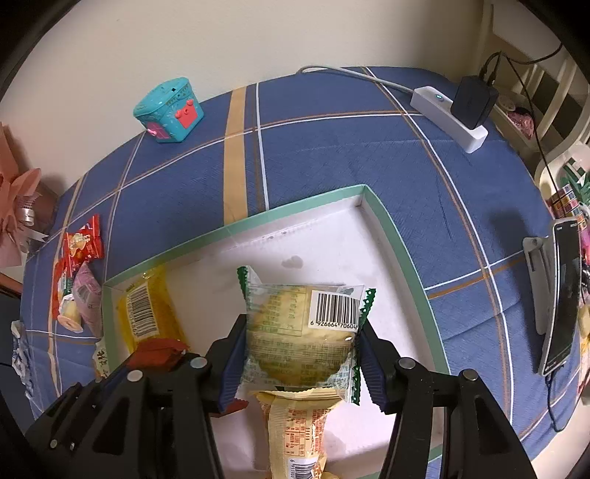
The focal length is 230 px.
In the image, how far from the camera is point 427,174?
20.2cm

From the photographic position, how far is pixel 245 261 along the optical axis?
195mm

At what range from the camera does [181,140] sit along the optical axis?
10.72 inches

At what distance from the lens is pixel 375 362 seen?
0.080 metres

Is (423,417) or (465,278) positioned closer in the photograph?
(423,417)

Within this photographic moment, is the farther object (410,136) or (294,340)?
(410,136)

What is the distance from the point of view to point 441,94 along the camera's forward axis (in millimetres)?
210

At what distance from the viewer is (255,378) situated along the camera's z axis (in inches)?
3.85

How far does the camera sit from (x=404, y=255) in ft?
0.506

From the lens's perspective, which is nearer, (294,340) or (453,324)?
(294,340)

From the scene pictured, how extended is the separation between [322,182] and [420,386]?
0.634 ft

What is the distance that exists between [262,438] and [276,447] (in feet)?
0.159

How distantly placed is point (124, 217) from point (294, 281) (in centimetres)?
25.4

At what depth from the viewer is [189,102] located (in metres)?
0.245

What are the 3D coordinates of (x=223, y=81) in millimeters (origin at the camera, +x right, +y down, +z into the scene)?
(-131, -309, 289)

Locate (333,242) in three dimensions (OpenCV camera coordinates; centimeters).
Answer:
(3.0, -1.4, 19.0)

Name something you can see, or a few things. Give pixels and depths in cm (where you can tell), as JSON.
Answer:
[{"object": "pale yellow packet", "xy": [297, 435], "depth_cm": 10.9}, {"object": "green-edged clear cake packet", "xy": [306, 324]}]

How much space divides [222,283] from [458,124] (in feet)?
1.076
